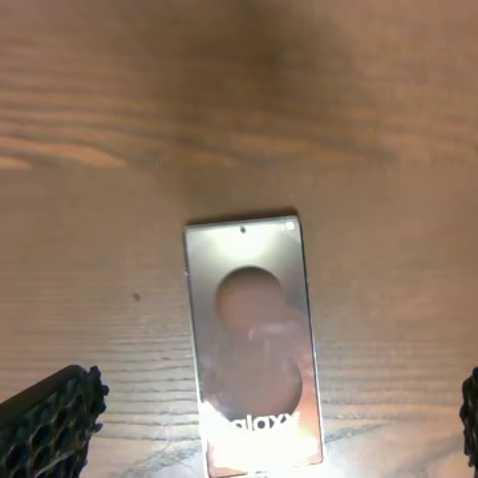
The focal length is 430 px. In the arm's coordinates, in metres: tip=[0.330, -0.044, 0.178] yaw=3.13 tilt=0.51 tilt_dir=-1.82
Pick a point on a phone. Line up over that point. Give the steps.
Phone: at (246, 270)
Where the gripper would land: (243, 302)
Gap right in the image: about 0.001 m
Gap up in the image: about 0.021 m
Image right, in the arm's axes = (cos(yaw), sin(yaw)) = (cos(3.13), sin(3.13)) = (-1.000, 0.012)
Image up, in the arm's axes = (-sin(yaw), cos(yaw)) = (-0.012, -1.000)
Move = gap right * image right + gap up * image up = 0.001 * (-1.000, 0.012) + 0.021 * (-0.012, -1.000) = (-0.001, -0.021) m
Goal = tip + move = (0.330, -0.044) + (-0.001, -0.021) = (0.329, -0.065) m
Distance to move = sqrt((-0.001)^2 + (-0.021)^2) = 0.021 m
Lined up before moving (within 0.02 m)? 0.021 >= 0.02, so no
